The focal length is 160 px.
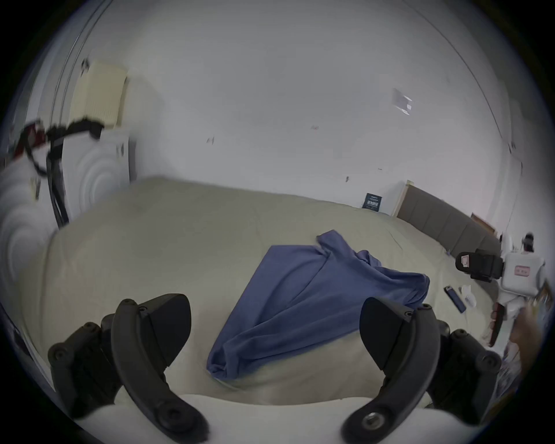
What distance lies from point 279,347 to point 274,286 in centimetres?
14.5

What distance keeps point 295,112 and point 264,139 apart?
26.7 centimetres

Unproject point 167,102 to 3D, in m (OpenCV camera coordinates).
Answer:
(-0.741, -0.806, 0.734)

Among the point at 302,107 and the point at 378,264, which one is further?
the point at 302,107

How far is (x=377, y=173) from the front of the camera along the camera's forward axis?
1.114m

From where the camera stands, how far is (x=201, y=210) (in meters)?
0.608

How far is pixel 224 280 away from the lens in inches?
13.58

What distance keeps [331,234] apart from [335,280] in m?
0.204

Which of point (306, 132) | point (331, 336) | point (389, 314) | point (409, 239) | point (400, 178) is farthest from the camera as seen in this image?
point (400, 178)

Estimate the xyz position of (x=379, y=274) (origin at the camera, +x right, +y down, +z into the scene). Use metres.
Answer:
(0.286, 0.145, 0.389)

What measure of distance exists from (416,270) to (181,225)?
0.921m

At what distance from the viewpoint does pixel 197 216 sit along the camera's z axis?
562mm

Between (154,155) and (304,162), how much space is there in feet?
3.501

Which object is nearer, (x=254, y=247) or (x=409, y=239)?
(x=254, y=247)

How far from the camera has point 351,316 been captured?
292 mm

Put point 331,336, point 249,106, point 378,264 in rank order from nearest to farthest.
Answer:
point 331,336 < point 378,264 < point 249,106

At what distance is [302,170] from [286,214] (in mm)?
465

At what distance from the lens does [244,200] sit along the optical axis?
80.6 cm

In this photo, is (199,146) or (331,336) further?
(199,146)

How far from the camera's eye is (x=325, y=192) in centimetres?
115.1

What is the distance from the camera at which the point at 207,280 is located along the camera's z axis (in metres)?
0.332

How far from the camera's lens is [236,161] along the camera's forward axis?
3.249ft

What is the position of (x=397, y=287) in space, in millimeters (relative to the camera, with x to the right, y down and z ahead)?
(338, 183, 358)
